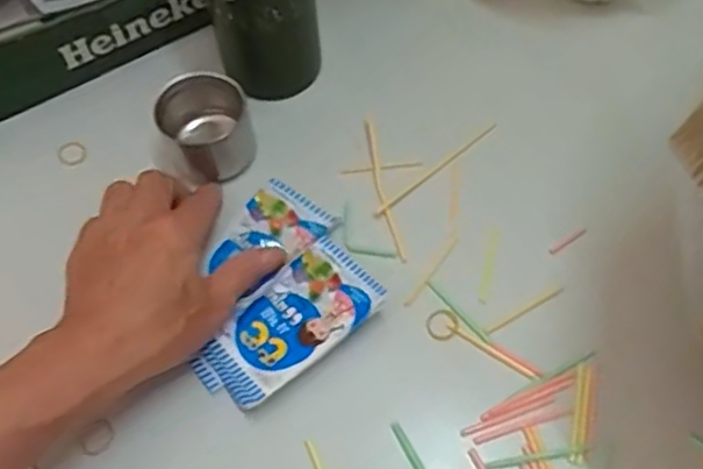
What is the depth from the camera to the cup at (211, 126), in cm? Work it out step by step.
Edges: (207, 71), (207, 181)
Physical size across the view ~ 7.6 cm
Apparent size = 181 - 71 = 110 px
Focal length ~ 730 px
Depth = focal length * physical size / apparent size = 730 * 7.6 / 110 = 50.4 cm
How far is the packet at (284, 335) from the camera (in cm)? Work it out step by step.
Edges: (222, 384), (364, 269)
Physical size across the view ~ 11.4 cm
Apparent size = sqrt((364 - 222)**2 + (384 - 269)**2) = 183 px
Depth = focal length * physical size / apparent size = 730 * 11.4 / 183 = 45.5 cm
